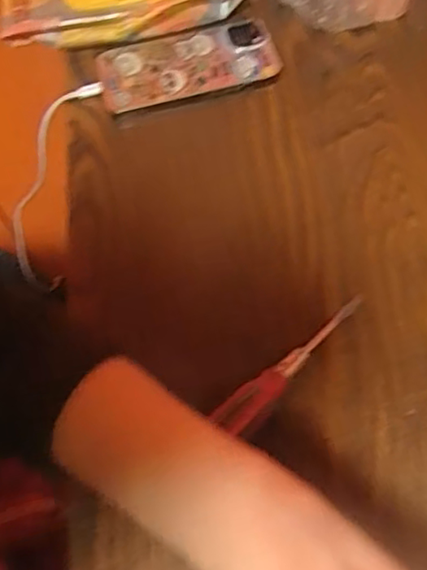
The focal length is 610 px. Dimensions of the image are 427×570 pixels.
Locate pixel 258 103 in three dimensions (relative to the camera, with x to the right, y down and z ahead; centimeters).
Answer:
(3.7, -15.1, 49.7)

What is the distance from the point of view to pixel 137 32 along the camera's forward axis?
1.723 feet

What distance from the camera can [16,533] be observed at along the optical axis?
49.6cm

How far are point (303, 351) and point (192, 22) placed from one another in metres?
0.32

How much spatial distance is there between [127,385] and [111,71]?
1.098 ft

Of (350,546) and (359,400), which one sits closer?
(350,546)

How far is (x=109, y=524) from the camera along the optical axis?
13.95 inches

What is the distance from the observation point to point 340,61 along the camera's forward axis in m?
0.51

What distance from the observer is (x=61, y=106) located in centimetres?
51.5

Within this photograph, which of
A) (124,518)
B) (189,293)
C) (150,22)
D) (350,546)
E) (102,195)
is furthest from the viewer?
(150,22)

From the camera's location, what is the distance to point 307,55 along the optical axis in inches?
20.53

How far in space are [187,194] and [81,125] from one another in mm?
119

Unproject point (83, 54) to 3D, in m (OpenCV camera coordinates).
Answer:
(-0.121, -0.216, 0.565)

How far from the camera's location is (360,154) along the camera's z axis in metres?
0.46

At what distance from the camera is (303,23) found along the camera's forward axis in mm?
539

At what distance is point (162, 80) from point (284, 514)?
378mm

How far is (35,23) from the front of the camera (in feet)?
1.71

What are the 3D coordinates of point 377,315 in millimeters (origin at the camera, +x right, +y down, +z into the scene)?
(108, 20, 396)

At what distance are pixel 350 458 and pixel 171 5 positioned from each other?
1.294ft

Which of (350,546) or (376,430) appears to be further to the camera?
(376,430)

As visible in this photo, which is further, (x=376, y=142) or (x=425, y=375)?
(x=376, y=142)

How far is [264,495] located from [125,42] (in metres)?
0.42

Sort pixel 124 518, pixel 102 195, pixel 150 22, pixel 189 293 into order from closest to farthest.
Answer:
pixel 124 518
pixel 189 293
pixel 102 195
pixel 150 22
